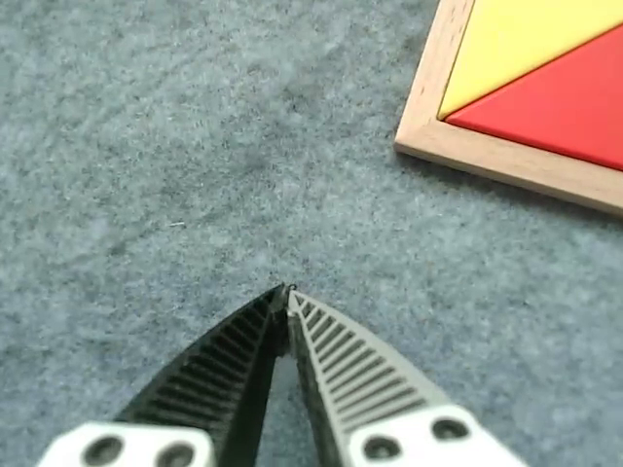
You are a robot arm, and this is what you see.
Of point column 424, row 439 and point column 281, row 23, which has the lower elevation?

It's point column 281, row 23.

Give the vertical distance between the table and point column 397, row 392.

It's 42 millimeters up.

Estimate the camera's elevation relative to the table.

The camera is at 131 millimeters.

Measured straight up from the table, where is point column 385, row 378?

It's 38 millimeters up.

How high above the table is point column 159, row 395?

Its height is 46 millimeters.

